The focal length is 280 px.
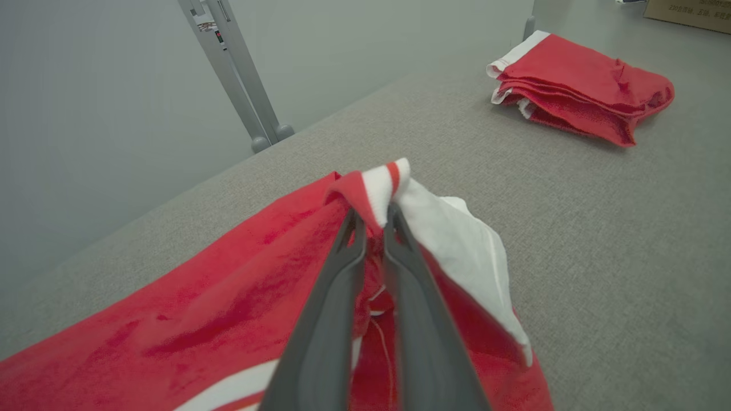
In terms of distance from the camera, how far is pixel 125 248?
0.286 metres

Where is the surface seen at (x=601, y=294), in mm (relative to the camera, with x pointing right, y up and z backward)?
(161, -67, -183)

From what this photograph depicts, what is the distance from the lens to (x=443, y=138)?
31.4 centimetres

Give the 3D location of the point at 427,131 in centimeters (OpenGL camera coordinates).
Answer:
(7.5, 7.8, -33.1)

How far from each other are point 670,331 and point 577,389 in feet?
0.260

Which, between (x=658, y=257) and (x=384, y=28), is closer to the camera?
(x=658, y=257)

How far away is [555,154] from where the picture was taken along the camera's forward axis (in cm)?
27.3

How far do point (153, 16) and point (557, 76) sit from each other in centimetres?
59.9

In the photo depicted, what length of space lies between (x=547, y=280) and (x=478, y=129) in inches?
7.24

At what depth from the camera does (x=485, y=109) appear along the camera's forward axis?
34.4 centimetres

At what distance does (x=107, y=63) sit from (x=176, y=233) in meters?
0.372

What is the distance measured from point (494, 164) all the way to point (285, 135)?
54.9 cm

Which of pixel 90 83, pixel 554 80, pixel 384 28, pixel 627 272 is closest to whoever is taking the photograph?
pixel 627 272

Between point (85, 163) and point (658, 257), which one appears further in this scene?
point (85, 163)

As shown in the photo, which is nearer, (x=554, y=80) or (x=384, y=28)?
(x=554, y=80)

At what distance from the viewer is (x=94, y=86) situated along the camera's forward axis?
1.436ft

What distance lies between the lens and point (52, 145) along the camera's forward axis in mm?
437

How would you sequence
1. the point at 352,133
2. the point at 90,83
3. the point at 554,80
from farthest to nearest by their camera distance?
the point at 90,83
the point at 352,133
the point at 554,80

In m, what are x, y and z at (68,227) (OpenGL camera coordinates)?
(-0.560, -0.059, -0.504)

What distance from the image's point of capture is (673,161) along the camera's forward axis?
252mm

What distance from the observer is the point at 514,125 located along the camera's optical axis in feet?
1.028

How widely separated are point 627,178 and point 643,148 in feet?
0.184

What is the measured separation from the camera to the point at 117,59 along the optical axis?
0.440 metres
